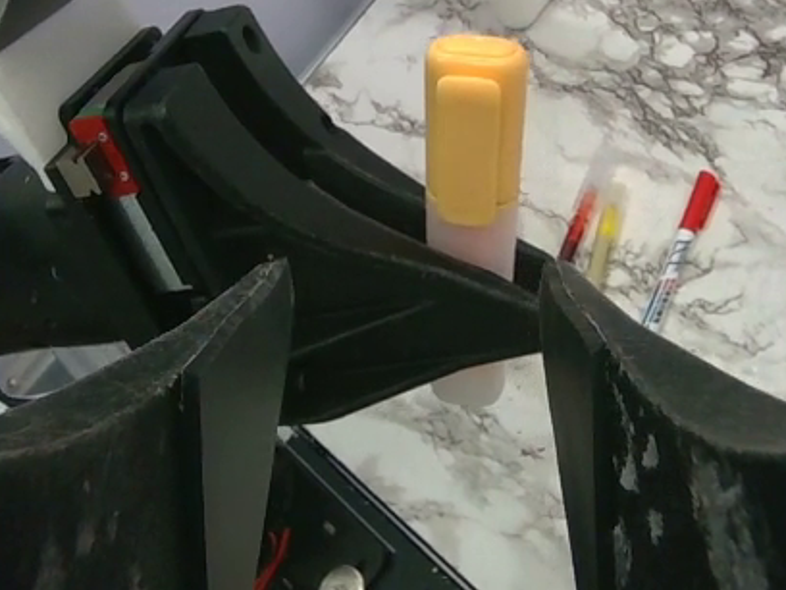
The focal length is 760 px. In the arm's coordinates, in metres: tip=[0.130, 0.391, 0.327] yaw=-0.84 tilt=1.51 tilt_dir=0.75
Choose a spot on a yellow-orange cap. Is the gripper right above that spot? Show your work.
Yellow-orange cap: at (472, 72)
Going straight down, the gripper lands at: (673, 556)
Error right in the image ≈ 0.017 m (measured in the arm's xy plane; from this camera angle, the point appears left of the landing spot)
Error up in the image ≈ 0.046 m
Image right, in the arm's axes = (cos(yaw), sin(yaw)) = (cos(-0.84), sin(-0.84)) = (0.667, -0.745)
Image up, in the arm's axes = (-sin(yaw), cos(yaw)) = (0.745, 0.667)
Move = error right * image right + error up * image up = 0.017 * (0.667, -0.745) + 0.046 * (0.745, 0.667) = (0.046, 0.018) m
Target = tip + move = (0.130, 0.391) + (0.046, 0.018) = (0.176, 0.409) m
Distance to move = sqrt(0.046^2 + 0.018^2) = 0.049 m
Lined up (within 0.02 m)? 0.049 >= 0.02, so no
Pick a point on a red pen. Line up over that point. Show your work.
Red pen: at (704, 191)
Going straight down, the gripper lands at: (673, 556)
Error right in the image ≈ 0.059 m
Error up in the image ≈ 0.198 m
Image right, in the arm's axes = (cos(yaw), sin(yaw)) = (cos(-0.84), sin(-0.84)) = (0.667, -0.745)
Image up, in the arm's axes = (-sin(yaw), cos(yaw)) = (0.745, 0.667)
Move = error right * image right + error up * image up = 0.059 * (0.667, -0.745) + 0.198 * (0.745, 0.667) = (0.187, 0.088) m
Target = tip + move = (0.130, 0.391) + (0.187, 0.088) = (0.317, 0.479) m
Distance to move = sqrt(0.187^2 + 0.088^2) = 0.207 m
Lined up before moving (within 0.02 m)? 0.207 >= 0.02, so no
